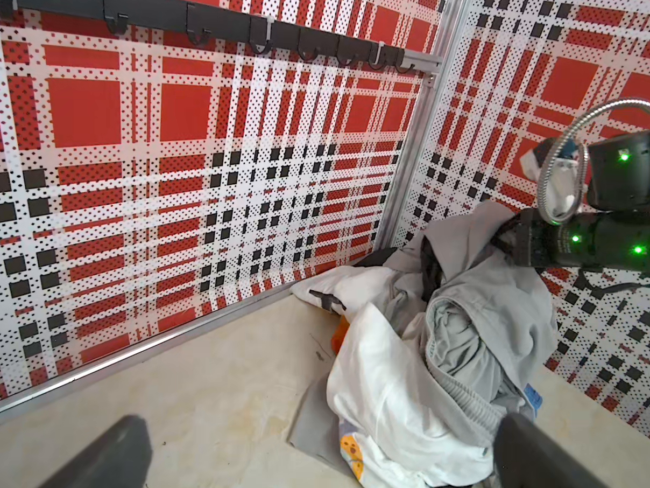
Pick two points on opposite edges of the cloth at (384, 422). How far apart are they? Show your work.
Physical size ≈ 14.7 cm
Edge pixels: (343, 455), (435, 383)
Size in pixels = √((435 − 343)² + (455 − 383)²) = 117 px
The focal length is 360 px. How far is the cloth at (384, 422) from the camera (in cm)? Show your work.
Depth = focal length × physical size ÷ size in pixels = 360 × 14.7 ÷ 117 = 45.2 cm
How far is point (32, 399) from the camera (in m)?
0.485
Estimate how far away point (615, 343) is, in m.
0.679
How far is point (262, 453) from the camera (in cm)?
46.9
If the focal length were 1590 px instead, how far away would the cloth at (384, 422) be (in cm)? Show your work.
Depth = focal length × physical size ÷ size in pixels = 1590 × 14.7 ÷ 117 = 199.8 cm
